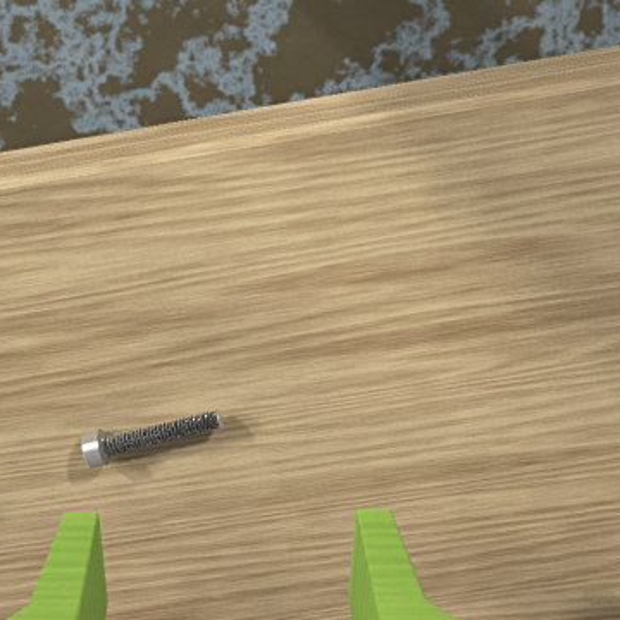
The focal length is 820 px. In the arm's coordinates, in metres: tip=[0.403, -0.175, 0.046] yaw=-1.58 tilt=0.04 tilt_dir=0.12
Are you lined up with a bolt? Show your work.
Bolt: at (142, 436)
Going straight down, the gripper lands at: (227, 392)
Error right in the image ≈ -0.022 m
Error up in the image ≈ -0.008 m
Image right, in the arm's axes = (cos(yaw), sin(yaw)) = (cos(-1.58), sin(-1.58)) = (-0.009, -1.000)
Image up, in the arm's axes = (-sin(yaw), cos(yaw)) = (1.000, -0.009)
Move = error right · image right + error up · image up = -0.022 · (-0.009, -1.000) + (-0.008) · (1.000, -0.009) = (-0.008, 0.022) m
New position = tip + move = (0.403, -0.175) + (-0.008, 0.022) = (0.395, -0.153) m
Length of the move = √((-0.008)² + 0.022²) = 0.023 m
Lined up (within 0.02 m)? 0.023 ≥ 0.02, so no
